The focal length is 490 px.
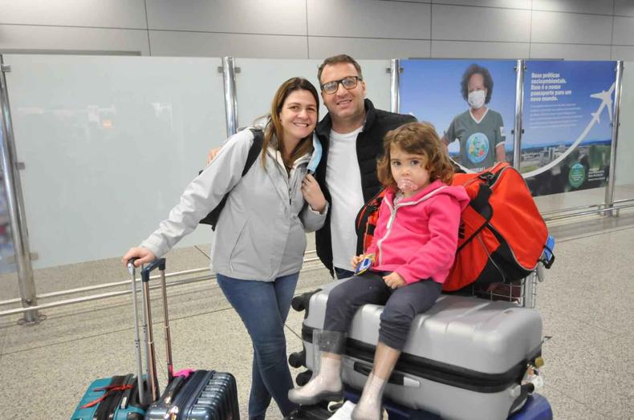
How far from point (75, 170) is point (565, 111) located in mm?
5258

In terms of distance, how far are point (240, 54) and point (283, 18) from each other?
866mm

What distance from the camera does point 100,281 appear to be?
15.4 ft

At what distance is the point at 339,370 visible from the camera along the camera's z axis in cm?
147

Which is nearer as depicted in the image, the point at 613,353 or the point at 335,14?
the point at 613,353

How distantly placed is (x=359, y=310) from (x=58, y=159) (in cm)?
303

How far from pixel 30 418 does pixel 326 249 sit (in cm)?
176

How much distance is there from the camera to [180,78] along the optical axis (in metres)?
3.90

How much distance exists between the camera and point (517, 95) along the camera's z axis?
5391 millimetres

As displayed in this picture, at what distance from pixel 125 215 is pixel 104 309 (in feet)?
2.75

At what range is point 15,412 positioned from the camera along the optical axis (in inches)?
101

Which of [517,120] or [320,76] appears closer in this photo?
[320,76]

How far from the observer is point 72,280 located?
15.6ft

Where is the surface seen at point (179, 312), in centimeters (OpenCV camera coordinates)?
(-109, 82, 392)

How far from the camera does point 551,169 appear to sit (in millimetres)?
5836

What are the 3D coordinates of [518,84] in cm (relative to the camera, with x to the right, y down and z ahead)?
(218, -136, 536)

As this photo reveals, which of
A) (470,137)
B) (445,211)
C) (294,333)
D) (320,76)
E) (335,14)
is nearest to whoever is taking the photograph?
(445,211)

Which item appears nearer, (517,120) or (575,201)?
(517,120)

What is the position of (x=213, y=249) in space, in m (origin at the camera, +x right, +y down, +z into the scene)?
(-0.41, 0.16, 1.96)

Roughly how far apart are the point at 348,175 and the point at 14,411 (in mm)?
2141

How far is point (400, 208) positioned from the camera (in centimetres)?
164

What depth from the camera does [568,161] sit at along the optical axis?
594 centimetres

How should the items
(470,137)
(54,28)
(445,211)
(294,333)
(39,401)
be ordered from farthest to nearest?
(54,28) → (470,137) → (294,333) → (39,401) → (445,211)
